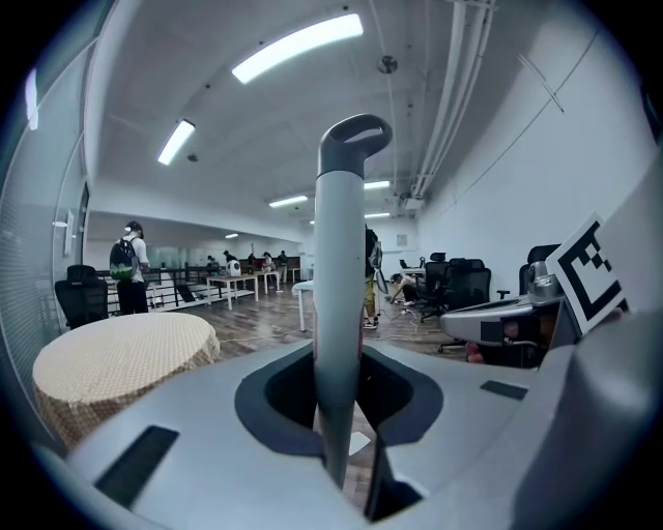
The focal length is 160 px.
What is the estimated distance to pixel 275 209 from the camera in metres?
5.79

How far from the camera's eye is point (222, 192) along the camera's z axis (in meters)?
3.69

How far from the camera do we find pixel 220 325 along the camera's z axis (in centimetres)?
230.4

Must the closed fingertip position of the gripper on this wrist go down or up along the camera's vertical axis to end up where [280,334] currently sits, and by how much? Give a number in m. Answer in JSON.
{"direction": "down", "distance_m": 1.028}

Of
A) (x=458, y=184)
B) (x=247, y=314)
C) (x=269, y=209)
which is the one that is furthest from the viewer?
(x=269, y=209)

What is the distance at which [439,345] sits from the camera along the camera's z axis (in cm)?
160.4

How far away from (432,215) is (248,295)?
20.577ft

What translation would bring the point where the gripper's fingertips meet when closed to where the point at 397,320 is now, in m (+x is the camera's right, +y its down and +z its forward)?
(1.129, 0.972, 2.485)

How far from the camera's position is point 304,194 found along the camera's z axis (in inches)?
205.57

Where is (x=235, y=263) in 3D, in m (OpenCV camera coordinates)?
(-2.413, 0.005, 3.484)

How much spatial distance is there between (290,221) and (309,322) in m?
5.00

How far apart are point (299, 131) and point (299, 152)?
628 mm

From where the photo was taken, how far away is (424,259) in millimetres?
5329

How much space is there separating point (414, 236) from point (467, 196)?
3.67m

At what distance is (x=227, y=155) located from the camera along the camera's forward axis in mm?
2802

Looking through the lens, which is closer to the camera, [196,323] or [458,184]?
[196,323]

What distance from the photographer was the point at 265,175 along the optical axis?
3.88 metres

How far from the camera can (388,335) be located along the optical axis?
203.8cm

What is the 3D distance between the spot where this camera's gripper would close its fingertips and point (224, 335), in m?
2.69

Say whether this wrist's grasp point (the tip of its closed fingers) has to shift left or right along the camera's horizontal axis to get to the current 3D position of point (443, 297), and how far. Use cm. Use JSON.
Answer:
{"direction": "right", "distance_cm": 180.2}

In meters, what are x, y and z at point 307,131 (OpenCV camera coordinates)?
(-0.534, -2.649, 2.577)

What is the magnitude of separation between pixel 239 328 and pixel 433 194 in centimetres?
548.4

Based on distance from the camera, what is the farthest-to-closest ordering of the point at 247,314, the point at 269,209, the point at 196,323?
1. the point at 269,209
2. the point at 247,314
3. the point at 196,323

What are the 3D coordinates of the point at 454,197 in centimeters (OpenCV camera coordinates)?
(237.2, -130.5, 249.7)

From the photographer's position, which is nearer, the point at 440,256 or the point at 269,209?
the point at 440,256

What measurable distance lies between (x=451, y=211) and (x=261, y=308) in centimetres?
474.4

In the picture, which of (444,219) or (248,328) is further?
(444,219)
